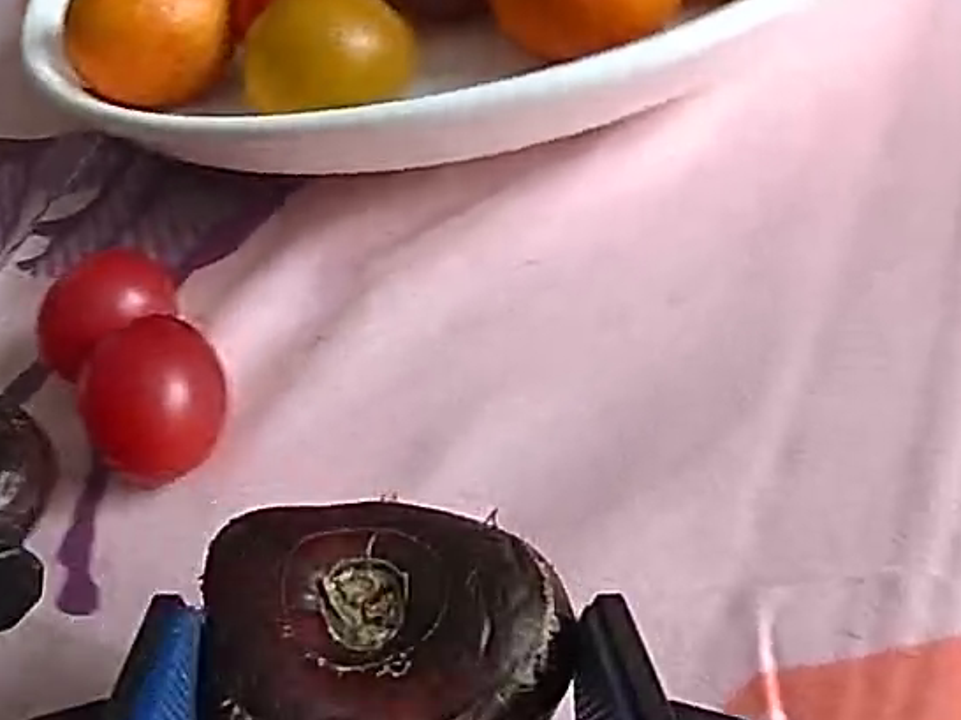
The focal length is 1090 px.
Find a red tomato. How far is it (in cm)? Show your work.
Position in the image: (155, 386)
Edges: (119, 327), (190, 469)
Size in the image = √((190 − 119)² + (469 − 327)²) = 159 px
True size ≈ 3.0 cm
Distance = focal length × true size / size in the image = 1090 × 3.0 / 159 = 20.6 cm
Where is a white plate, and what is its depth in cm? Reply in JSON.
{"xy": [477, 101], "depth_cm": 19.6}
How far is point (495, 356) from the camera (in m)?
0.202
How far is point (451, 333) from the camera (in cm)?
21.0
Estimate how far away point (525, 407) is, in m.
0.192
